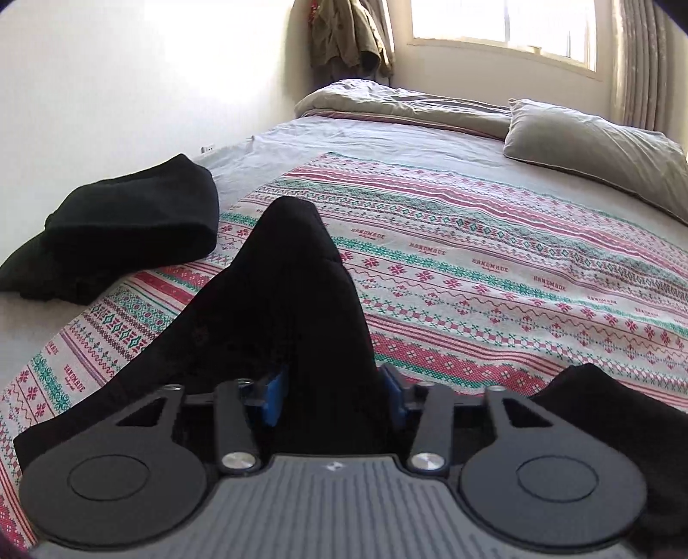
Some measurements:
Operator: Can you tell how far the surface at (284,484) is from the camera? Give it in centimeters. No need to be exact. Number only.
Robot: 5
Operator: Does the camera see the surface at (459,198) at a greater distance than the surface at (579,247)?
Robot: yes
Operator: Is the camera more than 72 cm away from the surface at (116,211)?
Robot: no
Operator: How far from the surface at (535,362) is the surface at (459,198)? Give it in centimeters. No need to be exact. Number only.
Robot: 29
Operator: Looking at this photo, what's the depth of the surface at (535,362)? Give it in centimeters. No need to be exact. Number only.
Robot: 20
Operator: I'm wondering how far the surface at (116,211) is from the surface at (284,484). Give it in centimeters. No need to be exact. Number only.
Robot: 39
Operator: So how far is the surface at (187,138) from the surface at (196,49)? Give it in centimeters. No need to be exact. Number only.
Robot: 46
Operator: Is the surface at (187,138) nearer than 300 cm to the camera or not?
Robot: yes
